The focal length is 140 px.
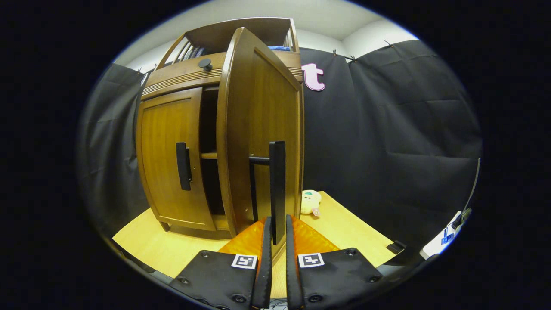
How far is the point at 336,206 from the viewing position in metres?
0.269

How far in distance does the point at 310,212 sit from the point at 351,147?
25.7 centimetres

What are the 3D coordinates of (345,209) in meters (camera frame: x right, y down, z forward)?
(0.146, 0.124, 0.247)

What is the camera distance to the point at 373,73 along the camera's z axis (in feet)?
0.852

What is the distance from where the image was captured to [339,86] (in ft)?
1.086

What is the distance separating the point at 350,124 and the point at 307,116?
0.143 m

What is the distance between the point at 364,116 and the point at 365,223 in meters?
0.335

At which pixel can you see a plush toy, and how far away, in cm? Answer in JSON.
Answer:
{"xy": [311, 201], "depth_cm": 24.5}

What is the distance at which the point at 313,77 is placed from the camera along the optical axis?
1.017ft

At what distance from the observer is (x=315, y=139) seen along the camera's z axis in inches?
13.58

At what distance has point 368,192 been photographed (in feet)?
1.070

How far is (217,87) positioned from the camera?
0.113 meters

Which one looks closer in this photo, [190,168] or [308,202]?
[190,168]

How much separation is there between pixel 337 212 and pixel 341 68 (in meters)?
0.478

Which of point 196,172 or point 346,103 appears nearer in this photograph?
point 196,172

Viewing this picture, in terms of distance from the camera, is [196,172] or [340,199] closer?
[196,172]

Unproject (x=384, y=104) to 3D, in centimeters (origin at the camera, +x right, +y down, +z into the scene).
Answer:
(29.7, -16.7, 26.4)

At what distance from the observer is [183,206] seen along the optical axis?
13.0 cm
